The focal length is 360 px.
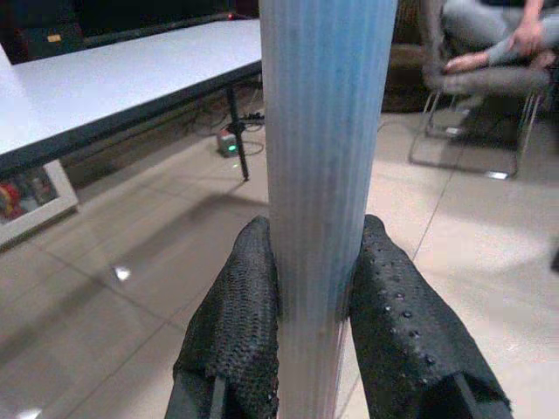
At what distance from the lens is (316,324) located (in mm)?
83

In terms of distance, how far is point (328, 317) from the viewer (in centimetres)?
8.2

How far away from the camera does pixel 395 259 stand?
8.0cm

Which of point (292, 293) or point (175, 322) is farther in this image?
point (175, 322)

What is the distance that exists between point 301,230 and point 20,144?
1.591 ft

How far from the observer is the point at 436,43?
1431 mm

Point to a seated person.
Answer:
(498,36)

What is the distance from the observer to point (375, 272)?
7.7 cm

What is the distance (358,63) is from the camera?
0.057m

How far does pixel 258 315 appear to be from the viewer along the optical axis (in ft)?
0.203

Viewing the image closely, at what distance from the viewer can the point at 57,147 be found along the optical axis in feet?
1.515

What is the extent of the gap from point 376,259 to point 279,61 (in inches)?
1.89

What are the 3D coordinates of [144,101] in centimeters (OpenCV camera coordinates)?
(-21.5, -16.7, 54.6)

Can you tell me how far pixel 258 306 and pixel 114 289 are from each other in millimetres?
1217

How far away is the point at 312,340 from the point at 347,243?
0.029 m

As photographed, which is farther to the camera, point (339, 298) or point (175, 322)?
point (175, 322)

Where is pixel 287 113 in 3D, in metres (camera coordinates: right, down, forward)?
(0.001, -0.017, 0.061)
